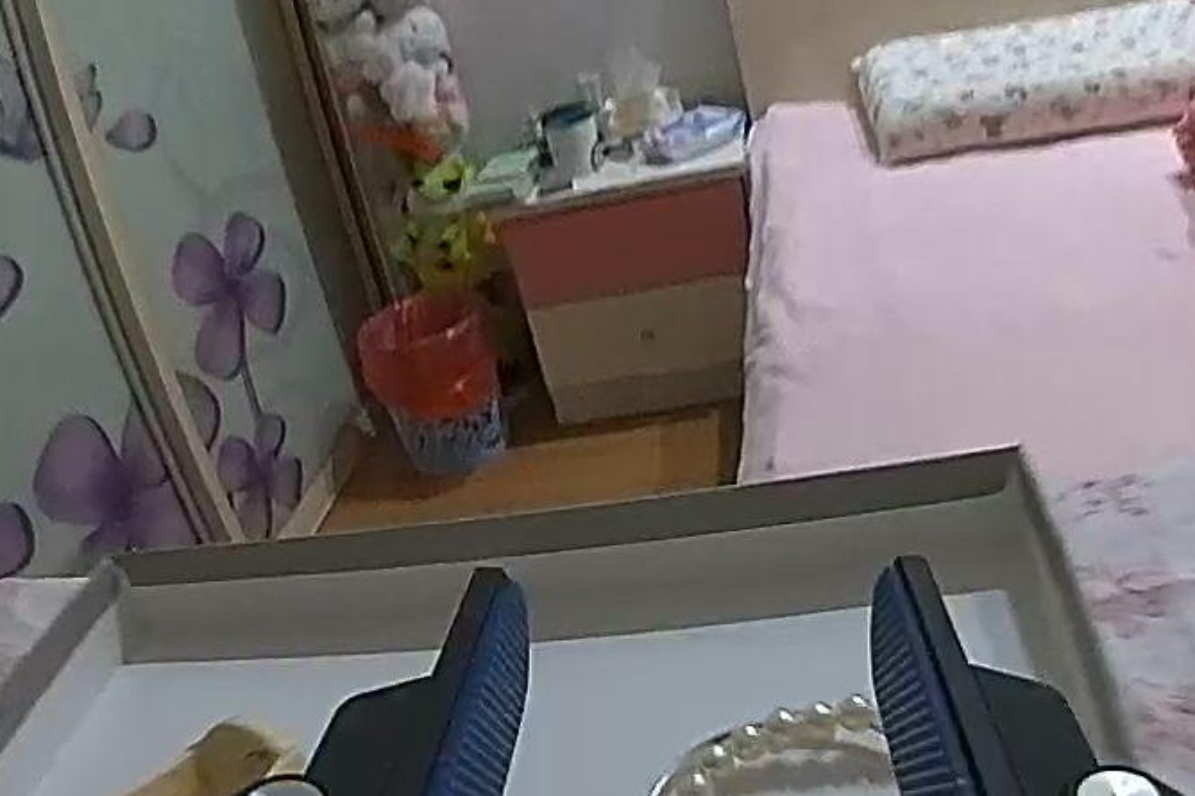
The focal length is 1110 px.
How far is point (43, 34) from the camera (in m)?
1.355
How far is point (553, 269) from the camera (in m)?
2.018
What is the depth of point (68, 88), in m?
1.403
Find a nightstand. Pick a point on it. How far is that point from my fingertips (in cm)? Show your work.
Where the fingertips would meet: at (711, 621), depth ≈ 12.9 cm
Nightstand: at (628, 263), depth ≈ 199.6 cm
Forward = object depth − fingertip depth = 199.6 − 12.9 = 186.7 cm
Right of the fingertips ≈ -13.4 cm
Down from the fingertips ≈ -13.3 cm
Straight-line distance = √(forward² + right² + down²) = √(186.7² + (-13.4)² + (-13.3)²) = 187.7 cm
